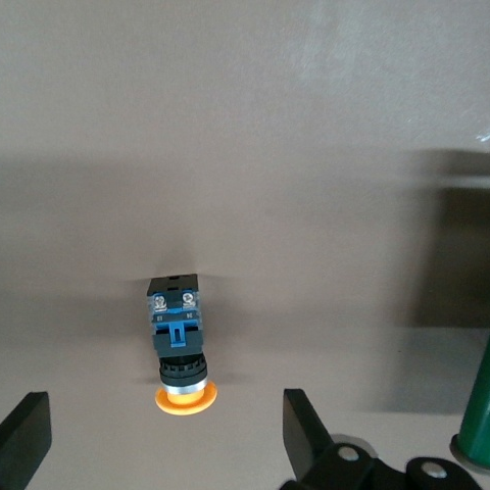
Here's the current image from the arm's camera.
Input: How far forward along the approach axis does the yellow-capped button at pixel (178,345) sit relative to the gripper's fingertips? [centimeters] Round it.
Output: Approximately 6 centimeters.
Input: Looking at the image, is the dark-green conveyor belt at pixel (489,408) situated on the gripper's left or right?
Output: For the dark-green conveyor belt at pixel (489,408), it's right.
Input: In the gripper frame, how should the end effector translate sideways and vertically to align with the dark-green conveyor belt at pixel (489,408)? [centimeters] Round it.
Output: To center the dark-green conveyor belt at pixel (489,408) on the tool axis, the gripper moves 17 centimeters to the right and 3 centimeters down.
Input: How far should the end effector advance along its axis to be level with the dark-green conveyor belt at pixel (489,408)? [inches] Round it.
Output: 2 inches or so.
